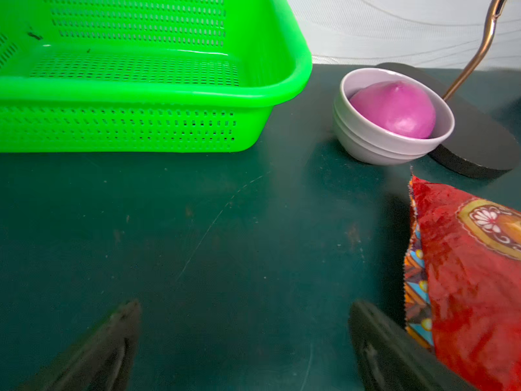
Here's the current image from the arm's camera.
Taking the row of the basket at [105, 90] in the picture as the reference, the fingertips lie below it.
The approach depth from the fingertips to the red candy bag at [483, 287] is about 3.2 cm.
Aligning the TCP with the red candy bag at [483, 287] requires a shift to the right.
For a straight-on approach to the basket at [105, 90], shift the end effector 10.1 cm to the left and 7.7 cm up.
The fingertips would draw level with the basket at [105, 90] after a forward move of 11.0 cm.
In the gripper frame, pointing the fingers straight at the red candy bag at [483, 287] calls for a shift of 14.7 cm to the right and 2.3 cm down.
